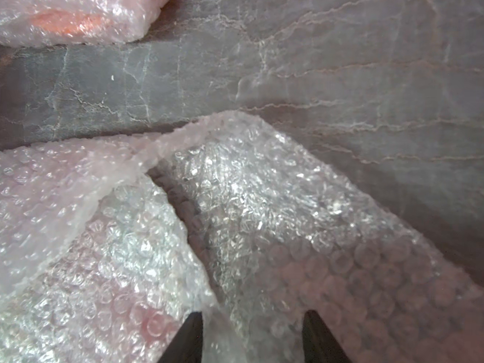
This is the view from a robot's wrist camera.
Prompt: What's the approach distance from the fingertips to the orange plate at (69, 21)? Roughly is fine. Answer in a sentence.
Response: I'd say 4 inches.

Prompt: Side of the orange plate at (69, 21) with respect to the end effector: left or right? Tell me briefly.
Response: Left, as far as I can tell.

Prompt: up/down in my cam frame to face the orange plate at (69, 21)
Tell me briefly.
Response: Should be up.

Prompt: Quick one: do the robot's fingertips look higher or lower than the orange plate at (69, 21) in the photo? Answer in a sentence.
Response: The robot's fingertips are lower in the photo.

